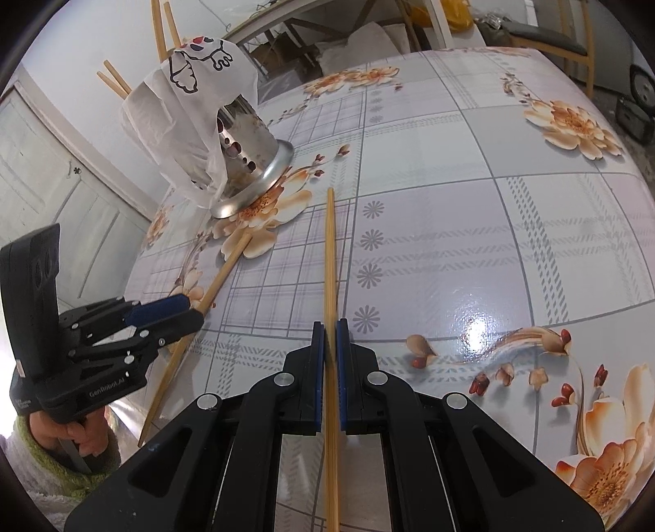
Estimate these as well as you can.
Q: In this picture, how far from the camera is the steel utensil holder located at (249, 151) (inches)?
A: 8.2 inches
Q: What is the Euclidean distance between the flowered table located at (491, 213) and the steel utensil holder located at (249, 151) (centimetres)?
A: 20.5 centimetres
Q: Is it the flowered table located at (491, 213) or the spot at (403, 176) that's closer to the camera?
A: the flowered table located at (491, 213)
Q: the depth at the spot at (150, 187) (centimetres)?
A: 117.6 centimetres
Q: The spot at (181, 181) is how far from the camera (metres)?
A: 0.193 metres
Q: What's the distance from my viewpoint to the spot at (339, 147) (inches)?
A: 8.5 inches
